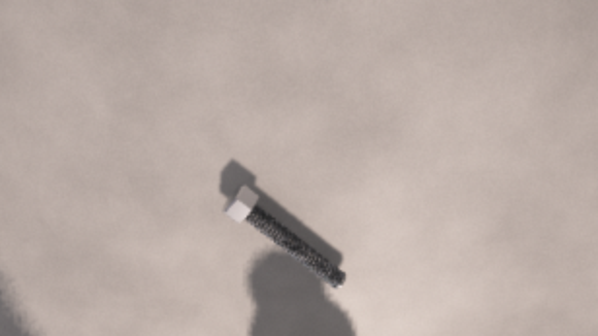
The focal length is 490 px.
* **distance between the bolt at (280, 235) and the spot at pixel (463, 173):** 2.8 inches
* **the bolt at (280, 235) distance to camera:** 7.3 inches
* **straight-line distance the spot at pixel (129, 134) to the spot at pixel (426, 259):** 4.9 inches
